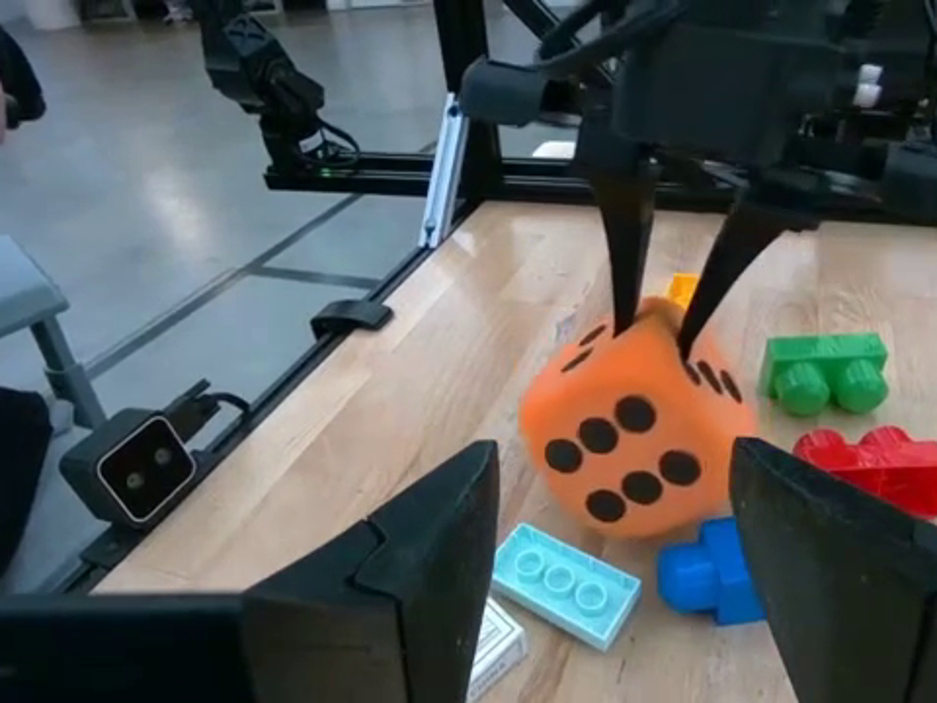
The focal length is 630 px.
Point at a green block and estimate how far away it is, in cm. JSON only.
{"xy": [818, 368], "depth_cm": 35.2}
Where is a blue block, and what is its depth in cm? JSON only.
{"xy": [559, 582], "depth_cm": 27.4}
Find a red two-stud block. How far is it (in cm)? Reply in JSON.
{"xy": [896, 467], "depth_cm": 28.1}
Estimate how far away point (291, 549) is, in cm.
31.4
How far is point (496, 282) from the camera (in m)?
0.517
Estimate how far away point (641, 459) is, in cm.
25.9
